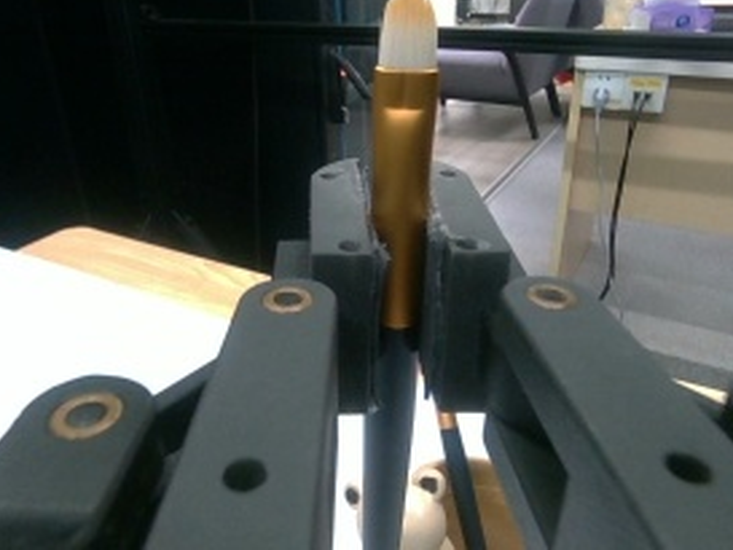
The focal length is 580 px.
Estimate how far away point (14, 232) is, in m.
1.301
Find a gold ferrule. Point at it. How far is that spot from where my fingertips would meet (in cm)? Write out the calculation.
Where the fingertips would meet: pixel (389, 272), depth ~ 11.2 cm
Gold ferrule: pixel (404, 89), depth ~ 9.5 cm
Ahead = object depth - fingertip depth = 9.5 - 11.2 = -1.7 cm
Right of the fingertips ~ 0.1 cm
Down from the fingertips ~ -3.1 cm
Distance = sqrt(ahead**2 + right**2 + down**2) = sqrt((-1.7)**2 + 0.1**2 + (-3.1)**2) = 3.5 cm
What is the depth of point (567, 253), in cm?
166.5
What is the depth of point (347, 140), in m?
1.679
